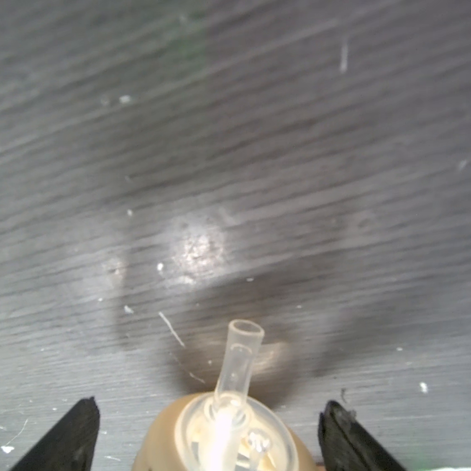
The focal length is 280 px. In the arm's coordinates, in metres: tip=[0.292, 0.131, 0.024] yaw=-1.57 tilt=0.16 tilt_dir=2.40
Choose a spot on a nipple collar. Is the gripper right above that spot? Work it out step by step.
Nipple collar: pixel (151, 460)
Going straight down, the gripper lands at: (218, 413)
Offset right in the image ≈ -0.019 m
Offset up in the image ≈ 0.000 m
Image right, in the arm's axes = (cos(yaw), sin(yaw)) = (cos(-1.57), sin(-1.57)) = (0.001, -1.000)
Image up, in the arm's axes = (-sin(yaw), cos(yaw)) = (1.000, 0.001)
Move = offset right × image right + offset up × image up = -0.019 × (0.001, -1.000) + 0.000 × (1.000, 0.001) = (0.000, 0.019) m
Target = tip + move = (0.292, 0.131) + (0.000, 0.019) = (0.292, 0.150) m
Length of the move = √(0.000² + 0.019²) = 0.019 m
Lined up (within 0.02 m)? 0.019 < 0.02, so yes
